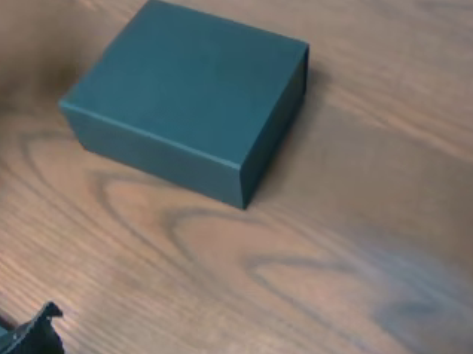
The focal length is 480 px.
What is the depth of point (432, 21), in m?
0.681
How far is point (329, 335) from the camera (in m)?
0.445
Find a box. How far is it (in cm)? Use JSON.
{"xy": [185, 101], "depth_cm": 48.2}
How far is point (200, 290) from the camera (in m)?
0.466
